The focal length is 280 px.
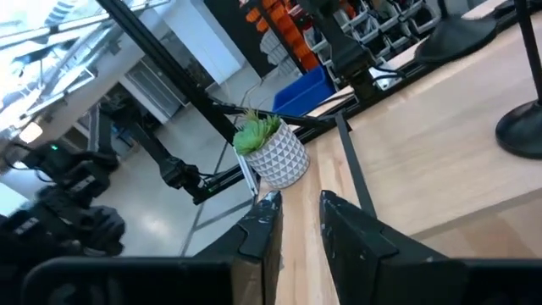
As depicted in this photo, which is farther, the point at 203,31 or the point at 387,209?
the point at 203,31

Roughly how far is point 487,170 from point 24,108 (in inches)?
232.16

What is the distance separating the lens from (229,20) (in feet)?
13.49

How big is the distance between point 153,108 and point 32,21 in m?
2.03

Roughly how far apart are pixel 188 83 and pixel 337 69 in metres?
0.37

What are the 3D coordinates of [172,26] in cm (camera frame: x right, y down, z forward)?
(-181.8, -231.1, 493.0)

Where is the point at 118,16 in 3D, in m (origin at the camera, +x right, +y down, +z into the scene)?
(-0.356, -0.318, 0.627)

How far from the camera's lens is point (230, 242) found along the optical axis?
0.06 m

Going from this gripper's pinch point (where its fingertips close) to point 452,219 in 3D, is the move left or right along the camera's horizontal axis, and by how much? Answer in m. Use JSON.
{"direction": "right", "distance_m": 0.136}

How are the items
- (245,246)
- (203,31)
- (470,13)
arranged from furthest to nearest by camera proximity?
(203,31) → (470,13) → (245,246)

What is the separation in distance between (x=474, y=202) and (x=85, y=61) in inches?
222.45

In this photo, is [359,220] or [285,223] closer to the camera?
[359,220]

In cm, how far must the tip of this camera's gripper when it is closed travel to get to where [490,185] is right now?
19.9

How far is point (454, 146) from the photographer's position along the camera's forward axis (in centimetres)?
26.8

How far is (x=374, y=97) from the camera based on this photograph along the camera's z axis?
0.68 meters

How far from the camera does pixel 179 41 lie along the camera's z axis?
203.91 inches

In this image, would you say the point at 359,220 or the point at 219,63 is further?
the point at 219,63

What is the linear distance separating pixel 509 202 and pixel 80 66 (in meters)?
5.69

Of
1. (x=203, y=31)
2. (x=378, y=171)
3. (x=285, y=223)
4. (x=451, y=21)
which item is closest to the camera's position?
(x=451, y=21)

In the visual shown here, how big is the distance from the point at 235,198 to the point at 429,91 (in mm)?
2365

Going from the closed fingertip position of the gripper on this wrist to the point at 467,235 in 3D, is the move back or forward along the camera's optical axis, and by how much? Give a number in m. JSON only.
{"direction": "forward", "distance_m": 0.111}

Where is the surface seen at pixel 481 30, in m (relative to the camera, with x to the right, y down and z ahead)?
(0.184, -0.109, 0.237)

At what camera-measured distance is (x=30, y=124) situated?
14.604ft

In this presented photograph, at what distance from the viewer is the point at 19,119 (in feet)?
14.10

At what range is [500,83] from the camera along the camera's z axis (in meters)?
0.29

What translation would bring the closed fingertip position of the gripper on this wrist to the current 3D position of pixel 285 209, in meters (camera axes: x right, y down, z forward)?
(0.020, 0.106, 0.499)

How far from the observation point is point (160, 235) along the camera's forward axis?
2.93m
